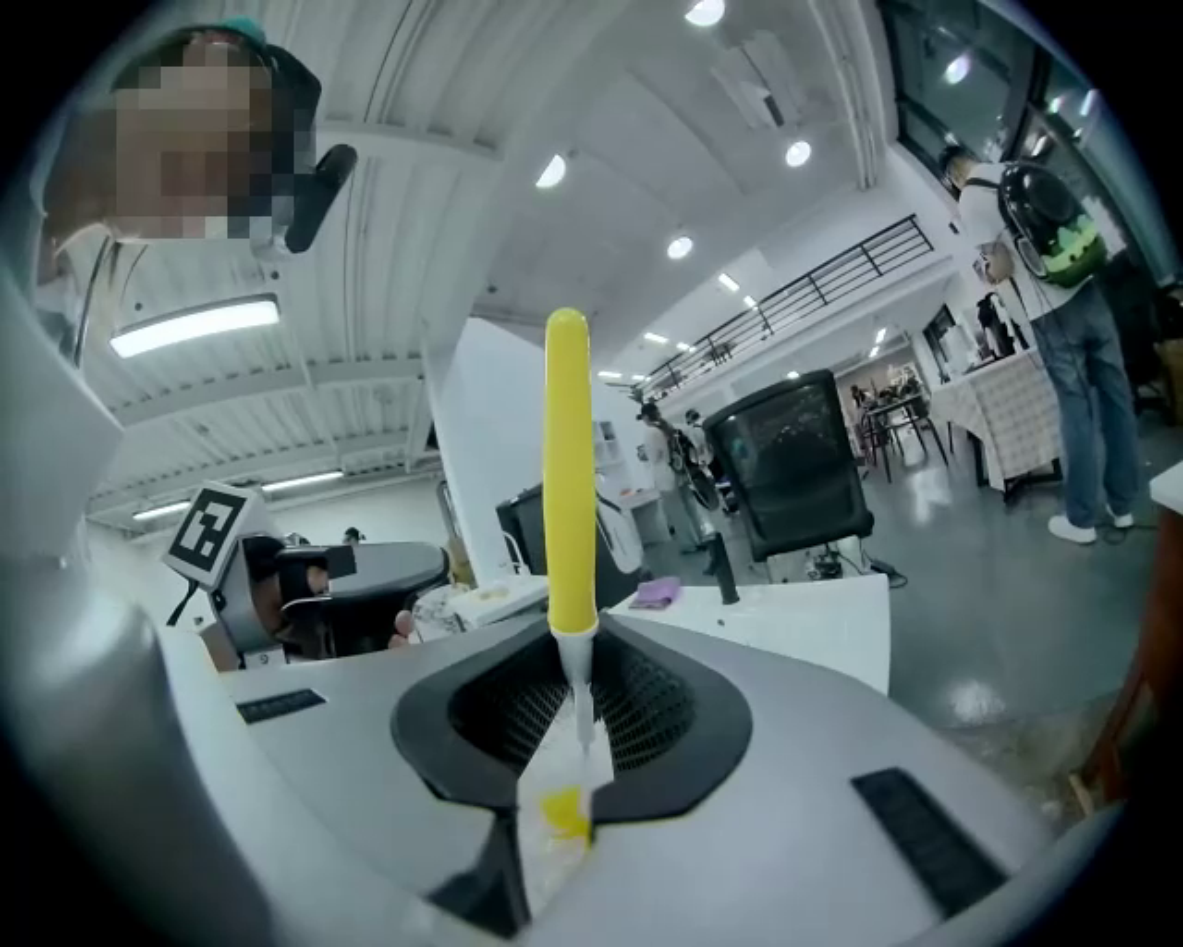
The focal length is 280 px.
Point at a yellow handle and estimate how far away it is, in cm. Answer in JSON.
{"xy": [568, 455], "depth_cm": 7.9}
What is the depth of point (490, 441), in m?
2.498
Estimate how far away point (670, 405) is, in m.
6.058
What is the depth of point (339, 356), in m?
1.751
